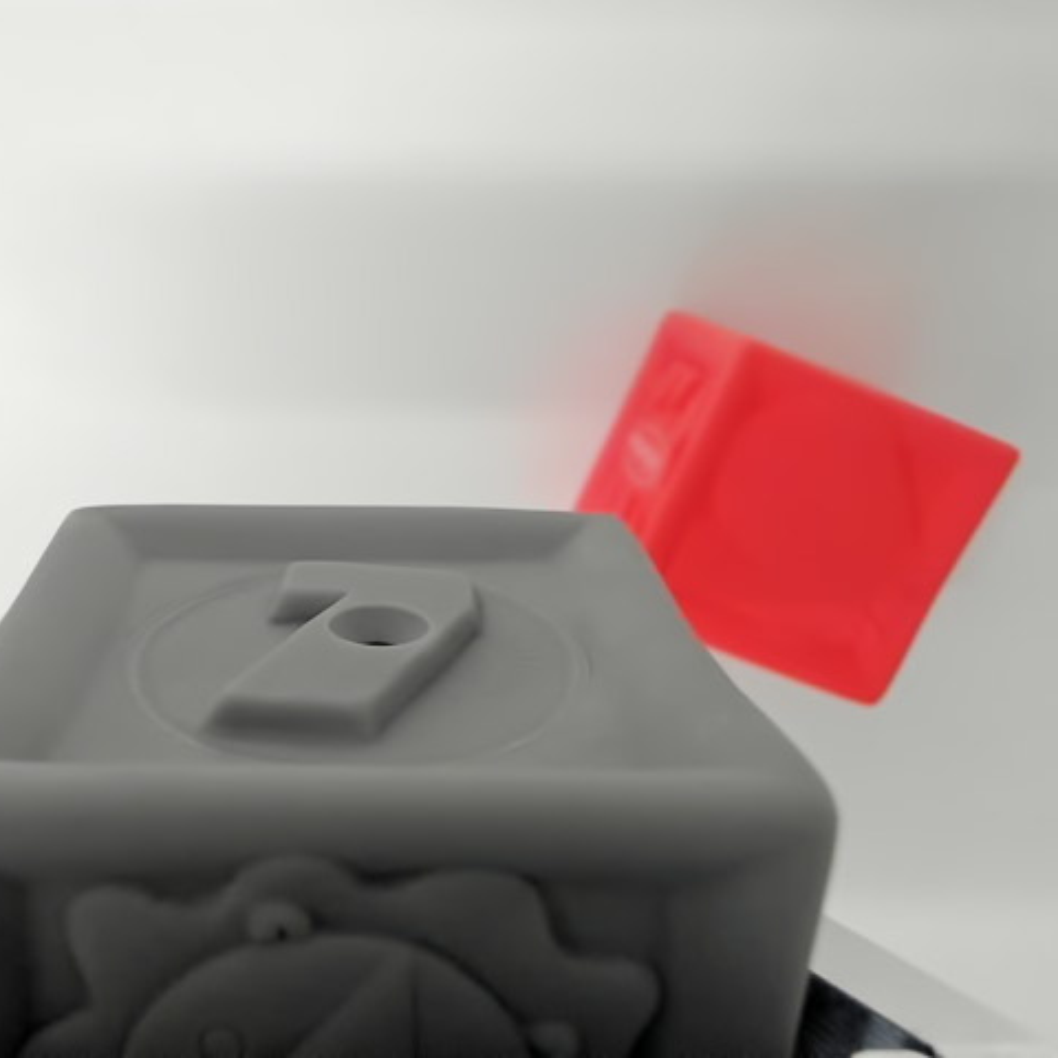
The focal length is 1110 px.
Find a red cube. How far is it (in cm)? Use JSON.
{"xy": [805, 505], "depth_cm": 20.1}
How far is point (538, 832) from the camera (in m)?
0.070
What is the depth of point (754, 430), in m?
0.197
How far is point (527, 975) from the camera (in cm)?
7.2
